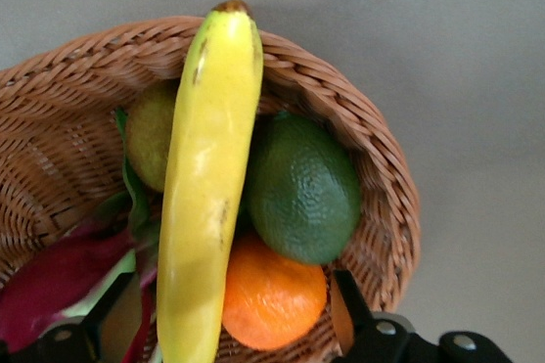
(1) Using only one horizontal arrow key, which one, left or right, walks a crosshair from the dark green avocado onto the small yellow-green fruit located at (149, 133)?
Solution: left
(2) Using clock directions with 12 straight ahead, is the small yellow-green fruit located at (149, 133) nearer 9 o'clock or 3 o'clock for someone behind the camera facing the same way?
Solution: 9 o'clock
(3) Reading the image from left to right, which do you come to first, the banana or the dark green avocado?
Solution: the banana
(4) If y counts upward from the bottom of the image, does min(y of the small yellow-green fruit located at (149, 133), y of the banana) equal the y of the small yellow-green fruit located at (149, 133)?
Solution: no
